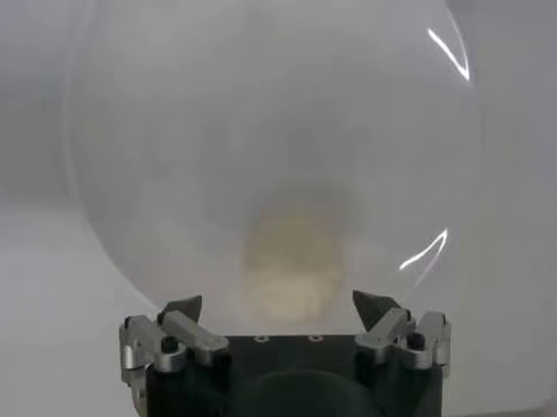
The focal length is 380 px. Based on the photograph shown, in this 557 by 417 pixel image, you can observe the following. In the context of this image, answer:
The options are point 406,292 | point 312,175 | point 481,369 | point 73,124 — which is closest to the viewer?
point 73,124

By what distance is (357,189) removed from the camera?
0.31 metres

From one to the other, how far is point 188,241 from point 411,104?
0.21 metres

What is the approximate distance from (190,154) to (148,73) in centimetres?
6.2

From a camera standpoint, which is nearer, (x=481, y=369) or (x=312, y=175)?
(x=312, y=175)

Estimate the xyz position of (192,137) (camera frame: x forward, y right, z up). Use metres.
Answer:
(0.270, -0.063, 0.051)

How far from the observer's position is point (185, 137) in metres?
0.27

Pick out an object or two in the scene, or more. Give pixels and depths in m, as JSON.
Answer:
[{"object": "bun", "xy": [288, 270], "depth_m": 0.301}]

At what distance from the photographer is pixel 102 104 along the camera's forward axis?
25.1 centimetres

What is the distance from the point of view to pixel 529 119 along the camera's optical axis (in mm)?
352

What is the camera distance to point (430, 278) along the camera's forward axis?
34.1cm

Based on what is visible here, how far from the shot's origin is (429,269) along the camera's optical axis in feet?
1.11

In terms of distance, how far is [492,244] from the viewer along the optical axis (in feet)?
1.17

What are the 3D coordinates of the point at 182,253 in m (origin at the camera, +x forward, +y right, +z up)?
(0.276, -0.072, -0.033)

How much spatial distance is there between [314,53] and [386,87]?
6.5cm

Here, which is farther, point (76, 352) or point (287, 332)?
point (287, 332)

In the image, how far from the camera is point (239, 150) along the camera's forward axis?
280 millimetres

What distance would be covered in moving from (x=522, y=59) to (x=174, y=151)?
317 millimetres
